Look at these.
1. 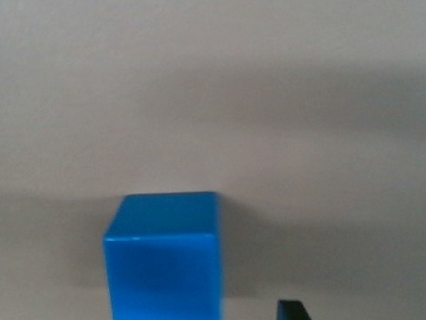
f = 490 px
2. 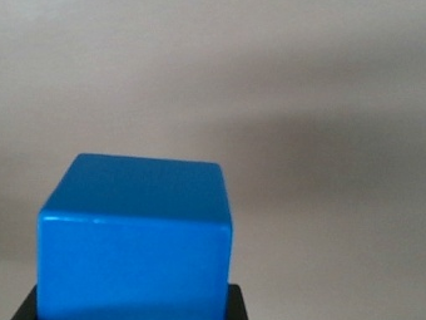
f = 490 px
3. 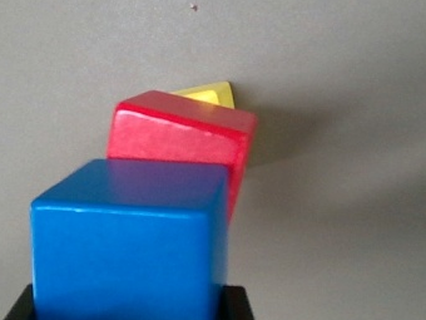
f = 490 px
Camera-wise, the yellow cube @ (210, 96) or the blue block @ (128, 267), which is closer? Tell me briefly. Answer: The blue block.
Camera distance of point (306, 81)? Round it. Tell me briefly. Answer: 25 centimetres or so.
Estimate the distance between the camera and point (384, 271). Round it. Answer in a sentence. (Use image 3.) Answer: The camera is 27 centimetres from point (384, 271).
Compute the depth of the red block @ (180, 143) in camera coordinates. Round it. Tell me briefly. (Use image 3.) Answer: Around 17 centimetres.
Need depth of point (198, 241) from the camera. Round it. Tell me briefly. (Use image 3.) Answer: Estimated at 13 centimetres.
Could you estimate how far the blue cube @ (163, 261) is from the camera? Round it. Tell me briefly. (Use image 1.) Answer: Somewhere near 21 centimetres.
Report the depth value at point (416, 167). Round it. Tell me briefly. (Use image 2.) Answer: Around 34 centimetres.
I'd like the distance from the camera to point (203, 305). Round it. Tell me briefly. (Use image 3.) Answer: 13 centimetres or so.
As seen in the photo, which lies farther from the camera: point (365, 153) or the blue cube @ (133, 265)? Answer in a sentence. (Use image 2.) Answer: Point (365, 153) is the farther one.
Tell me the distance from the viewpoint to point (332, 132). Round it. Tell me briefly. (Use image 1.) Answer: Depth: 24 centimetres.
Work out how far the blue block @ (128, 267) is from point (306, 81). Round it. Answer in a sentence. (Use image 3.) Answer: I get 16 centimetres.
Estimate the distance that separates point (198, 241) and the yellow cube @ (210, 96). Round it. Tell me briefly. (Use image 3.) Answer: Estimated: 10 centimetres.
